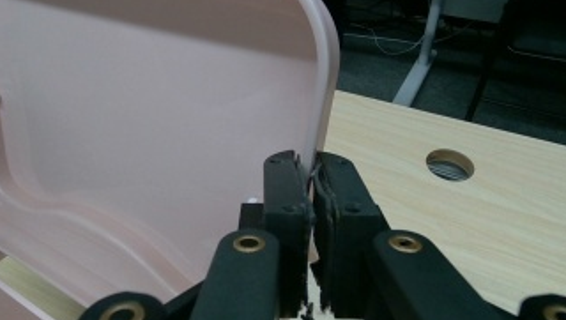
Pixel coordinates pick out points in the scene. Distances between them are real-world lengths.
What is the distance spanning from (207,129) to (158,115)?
2.8 centimetres

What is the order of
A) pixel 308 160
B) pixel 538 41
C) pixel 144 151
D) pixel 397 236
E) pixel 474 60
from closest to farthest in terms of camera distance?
pixel 397 236
pixel 308 160
pixel 144 151
pixel 538 41
pixel 474 60

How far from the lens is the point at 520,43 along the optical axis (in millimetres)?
1070

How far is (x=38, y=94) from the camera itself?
0.659ft

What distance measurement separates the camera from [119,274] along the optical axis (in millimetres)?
190

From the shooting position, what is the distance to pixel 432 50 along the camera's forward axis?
1.828 metres

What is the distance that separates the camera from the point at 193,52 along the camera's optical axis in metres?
0.161

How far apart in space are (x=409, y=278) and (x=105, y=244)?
17.7 centimetres

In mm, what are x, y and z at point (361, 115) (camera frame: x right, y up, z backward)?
(100, 57, -495)

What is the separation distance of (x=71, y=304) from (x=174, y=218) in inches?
8.30

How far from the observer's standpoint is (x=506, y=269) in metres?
0.335

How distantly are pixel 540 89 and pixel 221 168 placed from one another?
185.2cm

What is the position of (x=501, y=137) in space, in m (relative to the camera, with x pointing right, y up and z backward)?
(0.256, 0.027, -0.458)

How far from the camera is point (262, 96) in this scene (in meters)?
0.146

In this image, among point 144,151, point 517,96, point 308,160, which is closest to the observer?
point 308,160

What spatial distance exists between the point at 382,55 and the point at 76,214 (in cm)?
185.0

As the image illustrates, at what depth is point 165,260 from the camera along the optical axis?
0.188 m

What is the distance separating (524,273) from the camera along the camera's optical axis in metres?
0.332

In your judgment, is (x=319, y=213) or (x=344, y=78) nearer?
(x=319, y=213)

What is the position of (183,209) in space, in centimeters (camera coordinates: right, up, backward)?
(-4.7, -2.3, -17.9)

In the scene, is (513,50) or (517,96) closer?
(513,50)

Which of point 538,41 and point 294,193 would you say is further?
point 538,41

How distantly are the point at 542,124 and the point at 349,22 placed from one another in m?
1.112
